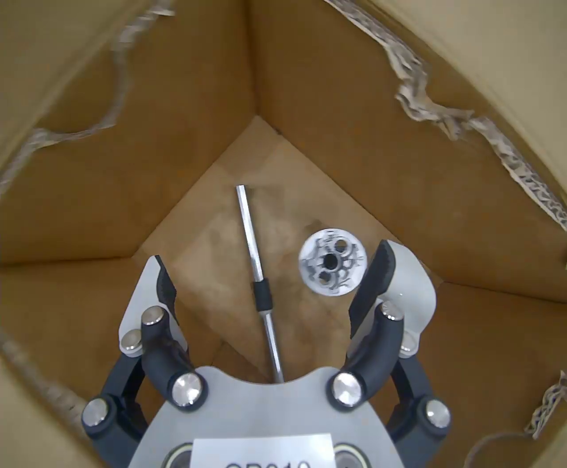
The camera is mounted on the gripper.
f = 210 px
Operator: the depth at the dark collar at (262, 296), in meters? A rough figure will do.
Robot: 0.23 m or so.
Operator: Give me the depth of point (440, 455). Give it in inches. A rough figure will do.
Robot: Around 5 in.
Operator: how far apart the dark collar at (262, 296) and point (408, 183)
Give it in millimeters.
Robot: roughly 171 mm
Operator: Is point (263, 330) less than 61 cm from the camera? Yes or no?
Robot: Yes
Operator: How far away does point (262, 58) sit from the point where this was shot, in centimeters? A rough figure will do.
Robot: Looks like 16 cm.
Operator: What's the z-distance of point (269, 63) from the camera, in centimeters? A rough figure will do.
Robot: I'd say 16 cm.
